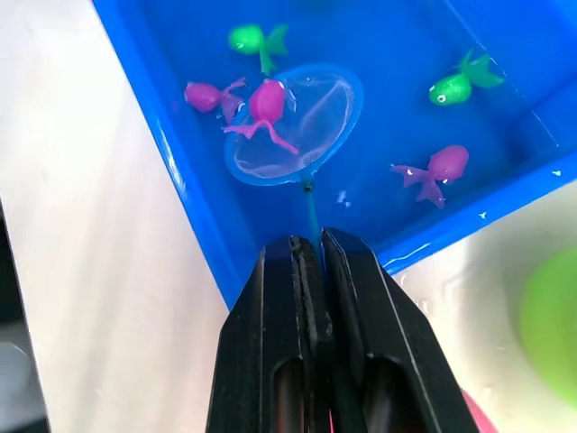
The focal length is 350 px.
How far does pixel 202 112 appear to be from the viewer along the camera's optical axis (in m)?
0.207

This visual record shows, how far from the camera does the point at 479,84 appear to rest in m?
0.195

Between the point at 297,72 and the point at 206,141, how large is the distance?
0.066m

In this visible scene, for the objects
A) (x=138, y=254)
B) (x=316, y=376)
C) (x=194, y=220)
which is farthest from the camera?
(x=138, y=254)

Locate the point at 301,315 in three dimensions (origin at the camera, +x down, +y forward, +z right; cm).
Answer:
(1.8, 6.3, 0.2)

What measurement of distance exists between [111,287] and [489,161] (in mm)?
229

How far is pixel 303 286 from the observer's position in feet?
0.227

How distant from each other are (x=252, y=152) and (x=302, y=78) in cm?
4.6

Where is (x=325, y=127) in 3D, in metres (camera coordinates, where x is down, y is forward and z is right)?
(-0.041, 0.164, 0.016)

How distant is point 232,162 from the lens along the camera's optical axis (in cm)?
16.9

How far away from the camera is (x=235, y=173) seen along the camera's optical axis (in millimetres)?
163

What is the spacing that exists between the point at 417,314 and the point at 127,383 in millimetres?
194

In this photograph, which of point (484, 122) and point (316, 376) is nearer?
point (316, 376)

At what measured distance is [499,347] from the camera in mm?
181

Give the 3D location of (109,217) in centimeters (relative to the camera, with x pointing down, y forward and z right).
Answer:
(0.1, 22.2, -11.5)

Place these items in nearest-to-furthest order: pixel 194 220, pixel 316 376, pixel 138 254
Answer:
pixel 316 376, pixel 194 220, pixel 138 254

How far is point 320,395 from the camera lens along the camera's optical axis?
0.062 meters

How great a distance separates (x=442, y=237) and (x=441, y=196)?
0.173ft

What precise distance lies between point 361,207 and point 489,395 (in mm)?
115

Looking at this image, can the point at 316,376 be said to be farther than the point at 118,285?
No

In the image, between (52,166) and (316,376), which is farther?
(52,166)

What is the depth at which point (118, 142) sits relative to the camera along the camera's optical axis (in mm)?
229

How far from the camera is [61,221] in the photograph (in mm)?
219
